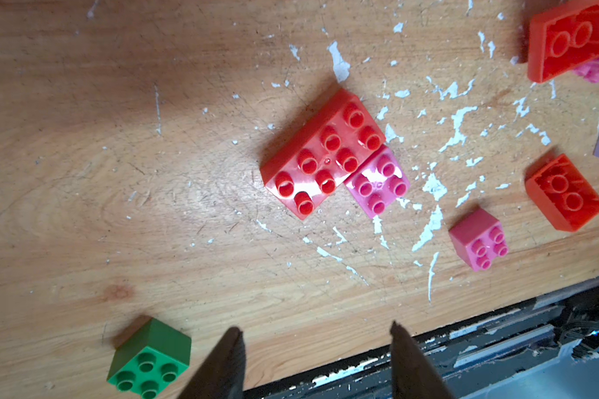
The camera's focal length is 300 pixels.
One person says the pink brick at column 478, row 238 is left of the small green studded plastic brick at column 151, row 360 in the camera view; another says right. Which word did the correct person use: left or right?
A. left B. right
-> B. right
In the camera image, is it false that the pink brick at column 478, row 238 isn't on the small green studded plastic brick at column 151, row 360's right?
A. no B. yes
-> B. yes
